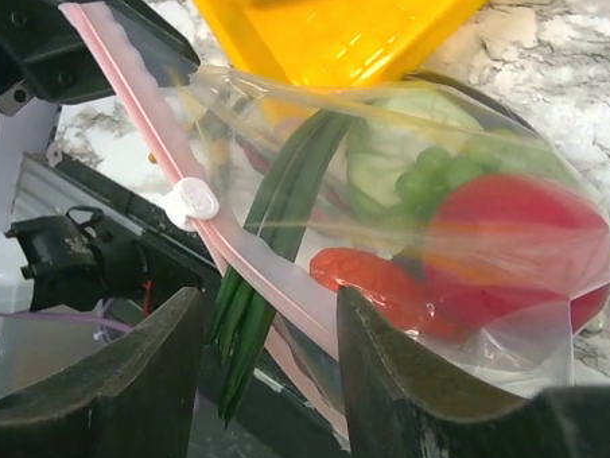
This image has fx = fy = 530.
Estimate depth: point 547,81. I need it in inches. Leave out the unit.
14.9
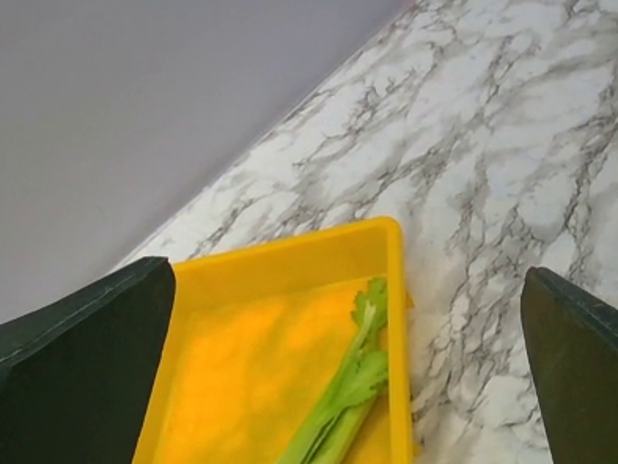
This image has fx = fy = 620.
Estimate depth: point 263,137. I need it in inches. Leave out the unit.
31.0
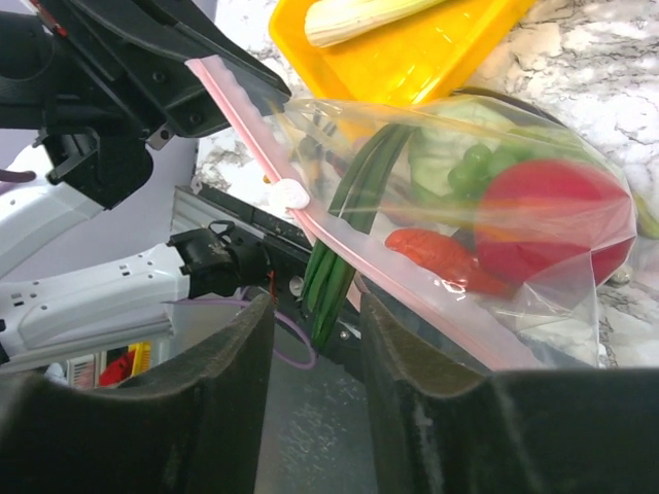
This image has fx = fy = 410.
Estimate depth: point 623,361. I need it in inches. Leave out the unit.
13.2
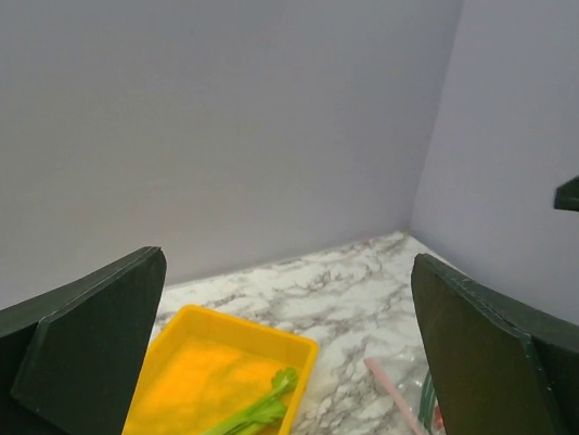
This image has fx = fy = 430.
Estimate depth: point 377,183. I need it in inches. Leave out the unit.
42.0
